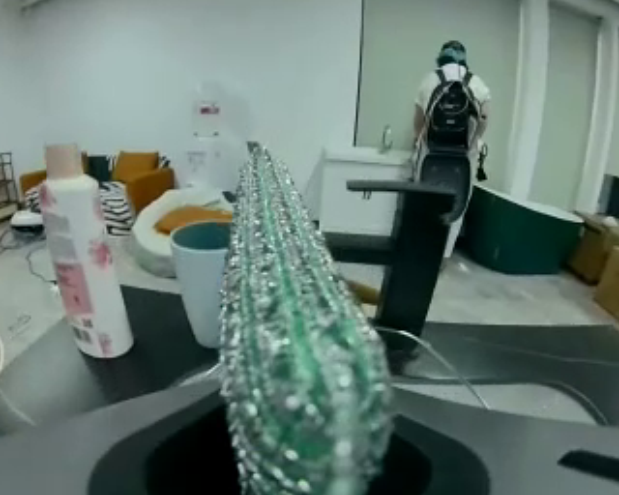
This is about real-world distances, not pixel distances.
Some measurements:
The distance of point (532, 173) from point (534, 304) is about 140 centimetres.
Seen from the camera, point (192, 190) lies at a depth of 231 centimetres.
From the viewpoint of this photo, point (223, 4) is 209 centimetres away.
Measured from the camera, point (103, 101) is 245 centimetres away.
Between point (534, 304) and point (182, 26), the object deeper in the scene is point (182, 26).
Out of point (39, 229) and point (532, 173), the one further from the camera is point (532, 173).
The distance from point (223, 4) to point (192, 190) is 178 centimetres.
